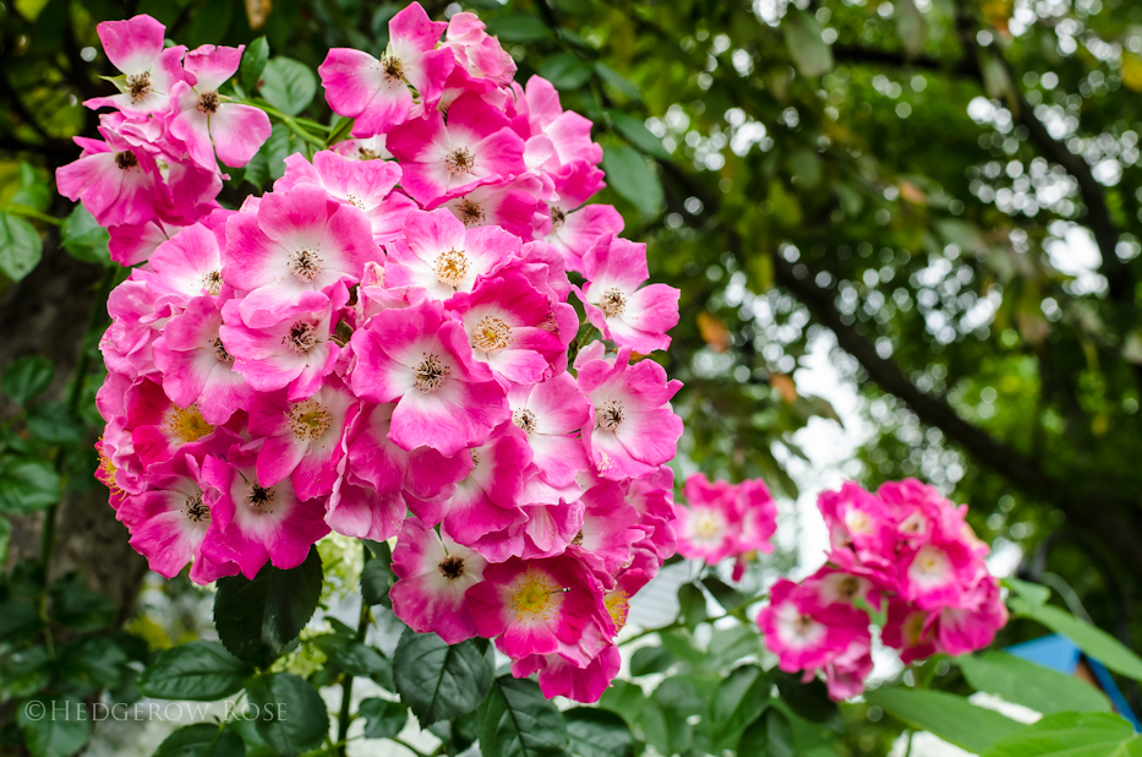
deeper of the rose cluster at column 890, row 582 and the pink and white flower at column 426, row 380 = the rose cluster
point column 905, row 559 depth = 21.4 inches
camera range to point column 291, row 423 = 14.1 inches
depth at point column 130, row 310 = 14.8 inches
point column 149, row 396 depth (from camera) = 14.5 inches
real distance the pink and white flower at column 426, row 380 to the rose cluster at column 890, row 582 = 11.5 inches
